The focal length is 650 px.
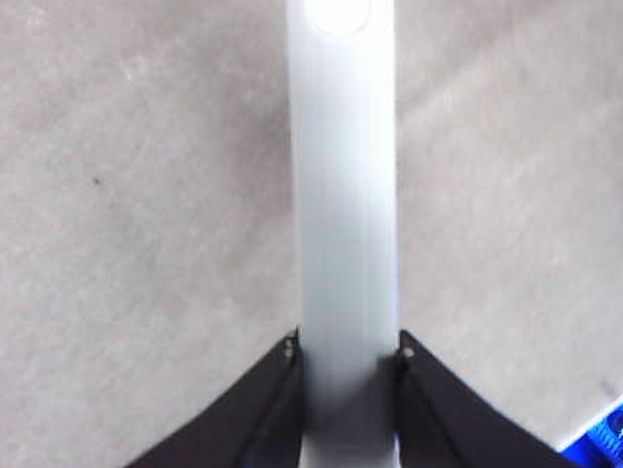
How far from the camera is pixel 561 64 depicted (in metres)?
0.337

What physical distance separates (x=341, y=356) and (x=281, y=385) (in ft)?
0.041

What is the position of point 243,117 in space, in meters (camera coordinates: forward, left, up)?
(0.357, 0.037, 0.064)

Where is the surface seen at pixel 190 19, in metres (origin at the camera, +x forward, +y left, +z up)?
(0.374, 0.068, 0.122)

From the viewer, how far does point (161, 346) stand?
33.9 centimetres

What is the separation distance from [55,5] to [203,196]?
150mm

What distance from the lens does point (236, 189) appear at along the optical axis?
0.350 m

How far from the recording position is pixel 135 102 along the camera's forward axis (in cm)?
36.8

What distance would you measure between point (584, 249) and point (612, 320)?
36mm

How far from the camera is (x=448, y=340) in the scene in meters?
0.318

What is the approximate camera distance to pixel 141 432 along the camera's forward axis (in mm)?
332

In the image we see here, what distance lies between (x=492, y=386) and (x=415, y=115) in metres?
0.143

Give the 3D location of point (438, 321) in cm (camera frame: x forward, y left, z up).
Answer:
(32.0, -6.3, -4.3)

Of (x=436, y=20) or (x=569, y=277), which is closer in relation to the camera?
(x=569, y=277)

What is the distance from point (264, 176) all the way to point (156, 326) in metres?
0.095

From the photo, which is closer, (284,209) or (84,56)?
(284,209)

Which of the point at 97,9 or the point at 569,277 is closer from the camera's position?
the point at 569,277

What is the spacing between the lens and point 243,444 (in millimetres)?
89

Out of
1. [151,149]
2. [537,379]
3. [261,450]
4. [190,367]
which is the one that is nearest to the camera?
[261,450]

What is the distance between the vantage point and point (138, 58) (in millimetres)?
374

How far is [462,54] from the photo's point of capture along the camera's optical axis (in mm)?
346

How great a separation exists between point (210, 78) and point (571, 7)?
200 millimetres

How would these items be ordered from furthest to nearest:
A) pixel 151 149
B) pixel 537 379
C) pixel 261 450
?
pixel 151 149 > pixel 537 379 > pixel 261 450
